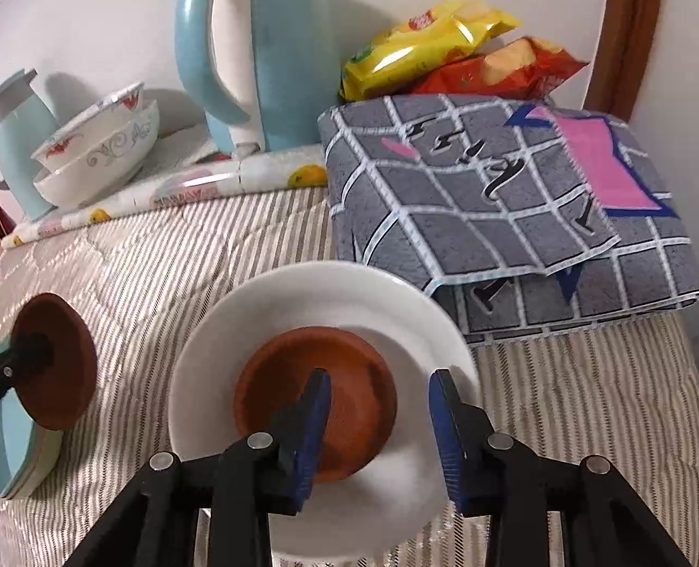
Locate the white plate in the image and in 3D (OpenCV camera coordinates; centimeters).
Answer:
[320,298], at (-1.4, 0.7, 15.5)

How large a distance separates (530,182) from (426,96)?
9.9 centimetres

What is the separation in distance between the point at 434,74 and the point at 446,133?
0.109 meters

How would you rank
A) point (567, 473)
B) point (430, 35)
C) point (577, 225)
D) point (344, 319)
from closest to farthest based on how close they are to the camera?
1. point (567, 473)
2. point (344, 319)
3. point (577, 225)
4. point (430, 35)

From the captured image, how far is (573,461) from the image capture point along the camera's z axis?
130 mm

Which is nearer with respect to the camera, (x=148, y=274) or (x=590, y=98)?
(x=148, y=274)

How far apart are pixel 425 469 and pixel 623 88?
0.508 meters

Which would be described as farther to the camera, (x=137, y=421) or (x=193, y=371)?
(x=137, y=421)

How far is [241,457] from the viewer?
0.067 meters

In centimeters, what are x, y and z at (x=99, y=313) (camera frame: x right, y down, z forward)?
(-21.9, 2.3, 22.9)

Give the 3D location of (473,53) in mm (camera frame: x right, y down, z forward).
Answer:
(111, -221, 244)

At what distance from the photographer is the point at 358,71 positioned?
0.274m

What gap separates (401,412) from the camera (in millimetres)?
131

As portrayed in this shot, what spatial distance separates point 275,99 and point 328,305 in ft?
0.655

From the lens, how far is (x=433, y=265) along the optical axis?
0.133 meters

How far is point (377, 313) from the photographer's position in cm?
14.8

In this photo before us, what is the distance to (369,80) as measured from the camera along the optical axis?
27.5cm

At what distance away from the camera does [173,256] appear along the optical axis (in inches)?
9.90
